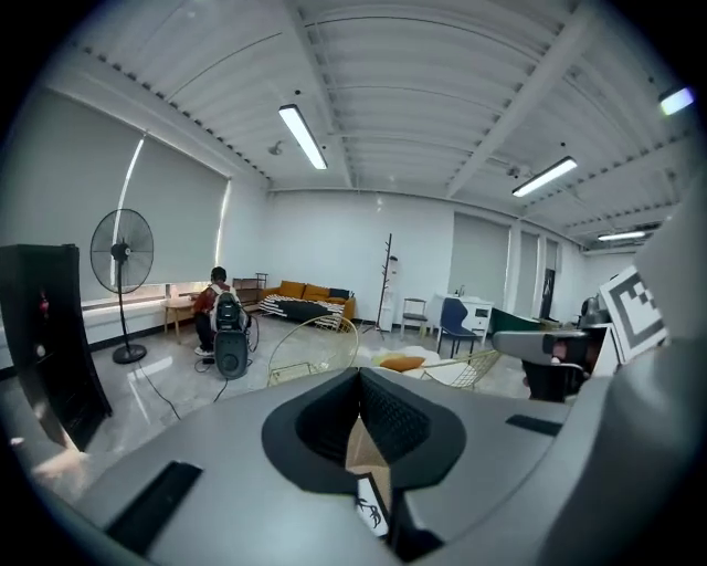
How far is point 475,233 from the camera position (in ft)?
9.996

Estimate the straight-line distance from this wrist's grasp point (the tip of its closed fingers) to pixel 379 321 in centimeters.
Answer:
276.6

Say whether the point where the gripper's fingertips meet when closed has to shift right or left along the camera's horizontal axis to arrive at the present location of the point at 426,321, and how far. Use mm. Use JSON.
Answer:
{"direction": "right", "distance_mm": 1114}

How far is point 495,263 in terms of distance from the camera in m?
3.039

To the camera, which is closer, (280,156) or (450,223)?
(280,156)

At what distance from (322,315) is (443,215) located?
301.2 centimetres

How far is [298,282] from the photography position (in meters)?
3.394

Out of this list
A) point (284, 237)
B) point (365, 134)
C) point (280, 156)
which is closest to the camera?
point (365, 134)

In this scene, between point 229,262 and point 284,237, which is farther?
point 284,237

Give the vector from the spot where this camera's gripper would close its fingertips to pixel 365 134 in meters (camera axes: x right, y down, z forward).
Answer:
(0.109, -1.947, 1.579)

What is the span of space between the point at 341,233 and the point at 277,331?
2142 mm

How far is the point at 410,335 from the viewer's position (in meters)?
2.862

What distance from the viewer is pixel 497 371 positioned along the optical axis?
5.209 ft

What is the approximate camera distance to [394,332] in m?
2.982

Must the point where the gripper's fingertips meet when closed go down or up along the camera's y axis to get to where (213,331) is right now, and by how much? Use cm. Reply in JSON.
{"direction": "down", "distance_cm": 39.0}

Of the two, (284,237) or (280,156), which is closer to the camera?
(280,156)

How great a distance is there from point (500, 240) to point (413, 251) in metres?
2.173

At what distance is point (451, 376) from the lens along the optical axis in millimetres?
868

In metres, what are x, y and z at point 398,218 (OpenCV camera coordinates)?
(0.831, -1.296, 3.101)

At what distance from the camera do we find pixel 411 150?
6.509 feet

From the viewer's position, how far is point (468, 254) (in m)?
3.080

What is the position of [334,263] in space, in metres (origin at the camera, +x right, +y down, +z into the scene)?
(-0.431, -0.413, 3.297)

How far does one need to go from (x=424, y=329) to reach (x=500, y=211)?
295.3 cm

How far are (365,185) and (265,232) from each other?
7.856 feet

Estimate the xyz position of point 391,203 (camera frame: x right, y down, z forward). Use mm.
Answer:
(712, -1604, 3107)

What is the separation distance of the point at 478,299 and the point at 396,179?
2.826 metres

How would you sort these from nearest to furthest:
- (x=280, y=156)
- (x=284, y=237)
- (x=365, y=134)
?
(x=365, y=134) < (x=280, y=156) < (x=284, y=237)
